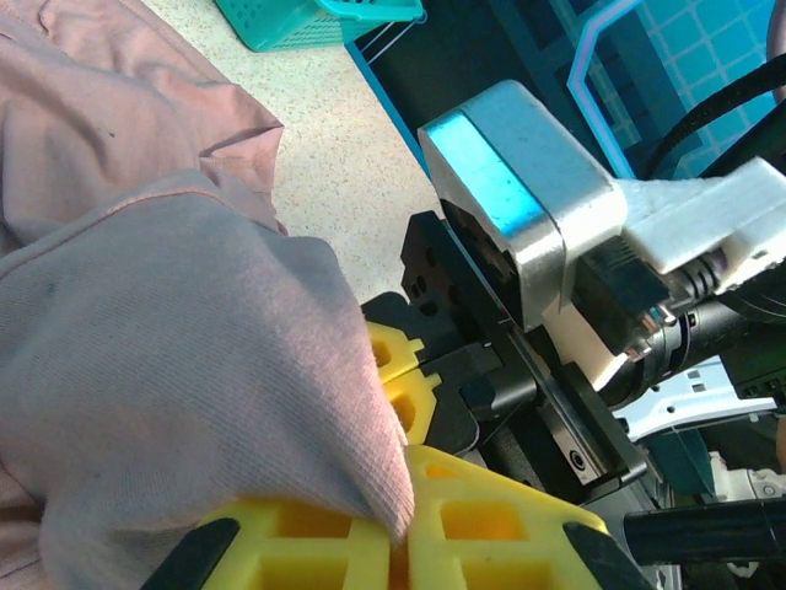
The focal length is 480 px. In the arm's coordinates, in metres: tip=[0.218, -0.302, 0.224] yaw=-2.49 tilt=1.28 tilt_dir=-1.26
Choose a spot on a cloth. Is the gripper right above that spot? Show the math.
Cloth: at (189, 368)
Spot straight below the gripper: (48, 565)
Error right in the picture ≈ -0.043 m, after correcting for the viewing angle (in raw pixels, the point is right of the landing spot)
Error up in the picture ≈ 0.008 m
Picture right, in the arm's axes = (cos(yaw), sin(yaw)) = (cos(-2.49), sin(-2.49)) = (-0.795, -0.606)
Picture up, in the arm's axes = (-sin(yaw), cos(yaw)) = (0.606, -0.795)
Move = error right · picture right + error up · picture up = -0.043 · (-0.795, -0.606) + 0.008 · (0.606, -0.795) = (0.039, 0.020) m
New position = tip + move = (0.218, -0.302) + (0.039, 0.020) = (0.257, -0.282) m
Length of the move = √(0.039² + 0.020²) = 0.044 m
Lined up (within 0.02 m)? 0.044 ≥ 0.02, so no
